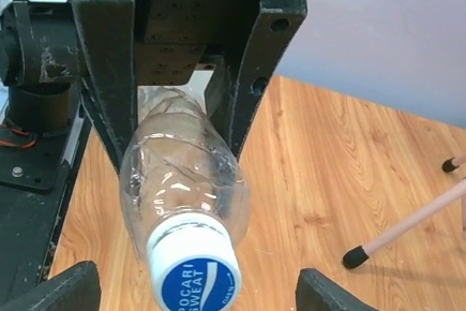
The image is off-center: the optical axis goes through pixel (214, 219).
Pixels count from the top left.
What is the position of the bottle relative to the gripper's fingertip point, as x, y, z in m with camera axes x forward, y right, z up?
(0.030, -0.005, 0.028)

